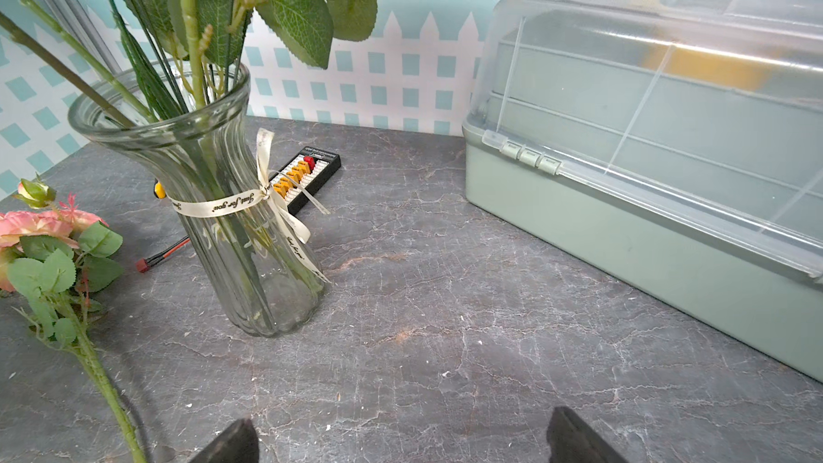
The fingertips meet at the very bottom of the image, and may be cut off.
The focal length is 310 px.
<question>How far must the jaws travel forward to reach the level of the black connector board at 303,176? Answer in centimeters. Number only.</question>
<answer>40.9</answer>
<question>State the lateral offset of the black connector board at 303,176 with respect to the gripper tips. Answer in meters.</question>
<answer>0.145 left</answer>
